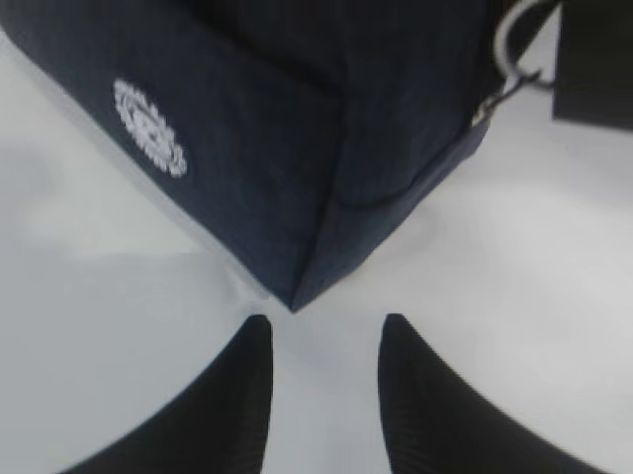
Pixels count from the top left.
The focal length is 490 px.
Of point (376, 423) and the white logo seen at (147, 128), the one with the larger depth is point (376, 423).
The range from the camera to point (33, 149) is 24.5 cm.
Of point (18, 142) and point (77, 30), nearest the camera position is point (77, 30).
The depth of point (3, 223) is 23.4 cm.
The photo places point (2, 407) at a depth of 21.0 cm.
